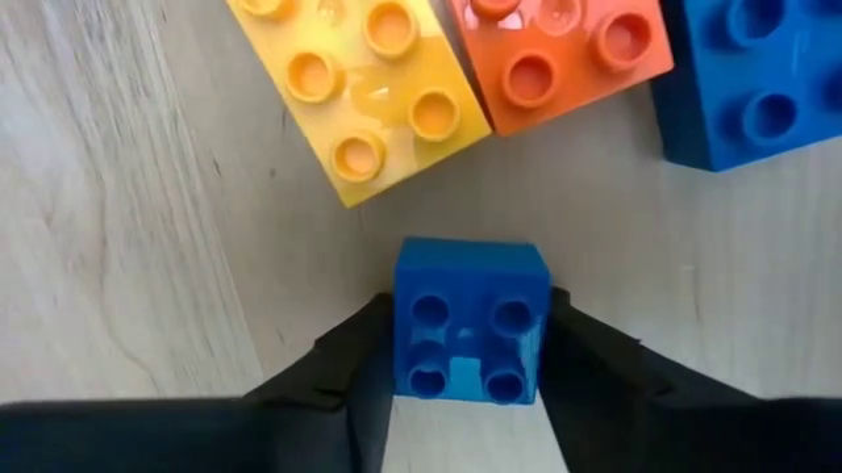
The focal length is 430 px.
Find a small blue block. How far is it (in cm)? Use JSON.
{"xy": [469, 338], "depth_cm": 8.7}
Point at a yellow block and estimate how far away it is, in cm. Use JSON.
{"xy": [362, 86], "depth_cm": 6.8}
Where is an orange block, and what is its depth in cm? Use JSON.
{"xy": [559, 53], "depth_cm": 6.5}
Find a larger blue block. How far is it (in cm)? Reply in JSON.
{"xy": [750, 79], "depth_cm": 6.6}
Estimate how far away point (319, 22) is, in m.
0.067
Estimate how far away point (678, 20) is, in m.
0.067
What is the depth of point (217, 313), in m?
0.108
